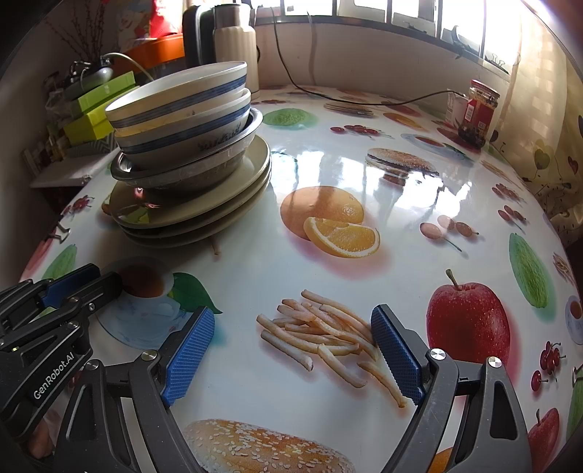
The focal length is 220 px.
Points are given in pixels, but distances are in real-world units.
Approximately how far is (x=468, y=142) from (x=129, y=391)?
551mm

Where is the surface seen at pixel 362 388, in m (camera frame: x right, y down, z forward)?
(0.036, 0.072, 0.094)

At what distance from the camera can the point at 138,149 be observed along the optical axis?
107 mm

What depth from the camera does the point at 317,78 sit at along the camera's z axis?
0.490 m

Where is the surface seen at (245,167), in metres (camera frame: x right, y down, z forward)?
(-0.036, -0.062, 0.165)

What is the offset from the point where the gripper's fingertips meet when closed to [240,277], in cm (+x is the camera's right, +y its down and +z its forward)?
(-3.3, -1.7, 0.9)

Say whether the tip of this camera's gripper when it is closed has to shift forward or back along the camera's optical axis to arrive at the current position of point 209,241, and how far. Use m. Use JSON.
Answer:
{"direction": "forward", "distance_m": 0.027}

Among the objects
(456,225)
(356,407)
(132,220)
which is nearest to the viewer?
(356,407)

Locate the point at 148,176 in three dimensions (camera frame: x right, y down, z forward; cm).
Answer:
(-8.6, -4.2, 11.0)

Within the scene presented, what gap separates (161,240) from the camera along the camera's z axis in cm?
13.6

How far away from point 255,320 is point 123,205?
13.6 centimetres

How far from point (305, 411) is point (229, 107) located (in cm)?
17.6

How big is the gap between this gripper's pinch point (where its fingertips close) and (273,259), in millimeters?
35

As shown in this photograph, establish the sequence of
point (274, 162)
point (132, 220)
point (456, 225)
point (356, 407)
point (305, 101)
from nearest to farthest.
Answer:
1. point (356, 407)
2. point (132, 220)
3. point (456, 225)
4. point (274, 162)
5. point (305, 101)

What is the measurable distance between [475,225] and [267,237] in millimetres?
198

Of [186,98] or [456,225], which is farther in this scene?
[456,225]

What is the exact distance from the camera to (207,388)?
0.094 metres

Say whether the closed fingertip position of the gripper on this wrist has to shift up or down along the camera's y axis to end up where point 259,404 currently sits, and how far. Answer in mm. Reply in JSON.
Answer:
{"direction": "down", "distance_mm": 42}

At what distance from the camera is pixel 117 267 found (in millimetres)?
142

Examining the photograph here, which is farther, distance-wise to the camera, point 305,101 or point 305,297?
point 305,101

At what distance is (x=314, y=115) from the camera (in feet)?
1.036

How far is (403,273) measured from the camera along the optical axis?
0.136 metres

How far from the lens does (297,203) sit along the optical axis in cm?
17.8

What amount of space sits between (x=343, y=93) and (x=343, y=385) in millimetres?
574

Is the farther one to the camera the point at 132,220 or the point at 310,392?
the point at 132,220

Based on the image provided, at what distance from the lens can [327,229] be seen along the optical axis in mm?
161

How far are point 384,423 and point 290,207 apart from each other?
16.2 cm
